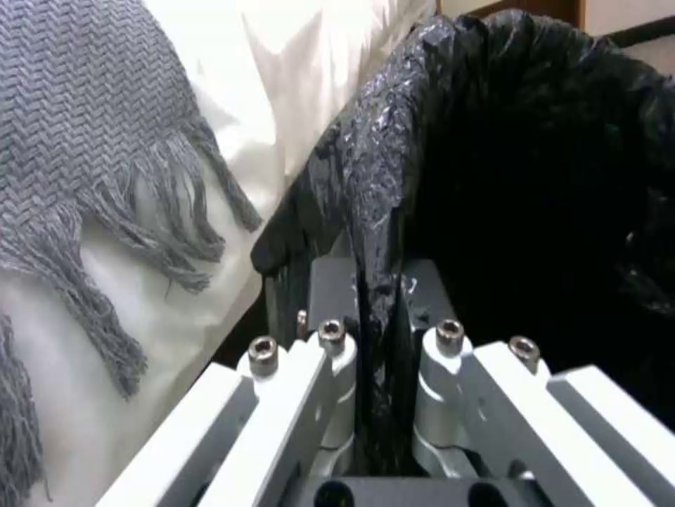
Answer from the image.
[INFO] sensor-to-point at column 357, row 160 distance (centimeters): 12.0
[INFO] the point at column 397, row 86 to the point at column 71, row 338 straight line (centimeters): 21.3
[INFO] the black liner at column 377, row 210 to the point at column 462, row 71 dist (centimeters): 6.8
